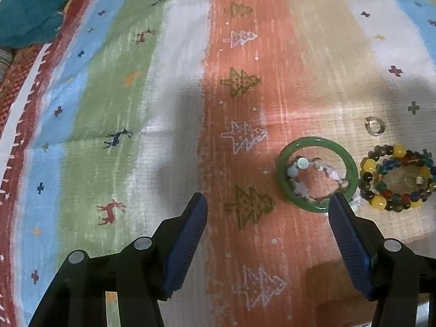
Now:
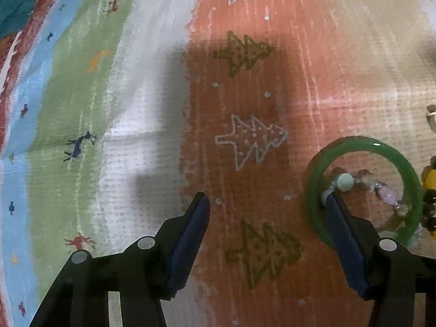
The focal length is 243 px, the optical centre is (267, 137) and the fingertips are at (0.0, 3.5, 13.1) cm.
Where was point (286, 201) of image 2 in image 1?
[264, 174]
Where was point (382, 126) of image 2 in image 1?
[330, 131]
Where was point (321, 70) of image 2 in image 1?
[291, 94]
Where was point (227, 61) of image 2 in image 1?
[229, 87]
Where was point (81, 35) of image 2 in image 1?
[114, 58]
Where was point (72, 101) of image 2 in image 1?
[110, 107]
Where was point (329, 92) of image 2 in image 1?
[294, 108]
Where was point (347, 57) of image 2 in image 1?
[309, 86]
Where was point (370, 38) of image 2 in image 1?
[327, 72]
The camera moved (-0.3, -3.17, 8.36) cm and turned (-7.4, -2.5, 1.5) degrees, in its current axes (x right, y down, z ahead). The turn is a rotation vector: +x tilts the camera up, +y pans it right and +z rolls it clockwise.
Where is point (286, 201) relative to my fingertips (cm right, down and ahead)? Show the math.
Match in image 1: (264, 174)
Lens distortion: small
Without the rotation = (264, 174) rotated by (7.4, 2.5, -1.5) degrees = (275, 142)
Parallax in y = 142 - 201 = -59 px
Pixels from centre = 142 - 137 = 5 px
Depth = (focal length × move down - pixels from centre × move ahead) / parallax = (243 × (-3.17) - 5 × 8.36) / (-59) = (-770.31 - 41.8) / (-59) = -812.11 / (-59) = 13.8 cm
Right of the camera = (x - centre x) × depth / focal length = (286 - 267) × 13.8 / 243 = 1.1 cm
Down from the camera = (y - centre y) × depth / focal length = (201 - 137) × 13.8 / 243 = 3.6 cm
Offset = (right, down, depth) - fingertips = (1.1, 3.6, 13.8) - (0.0, 3.5, 13.1) = (1.1, 0.1, 0.7) cm
If I closed now, would that point be between the fingertips? maybe
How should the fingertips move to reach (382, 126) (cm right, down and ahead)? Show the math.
Match in image 1: (330, 131)
Lens distortion: too large to triangulate
Depth by eye ≈ 14.4 cm
Right of the camera ≈ 7.4 cm
Down from the camera ≈ -0.7 cm
Offset = (right, down, depth) - fingertips = (7.4, -0.7, 14.4) - (0.0, 3.5, 13.1) = (7.4, -4.2, 1.3) cm
If I closed now, would that point be between the fingertips? no
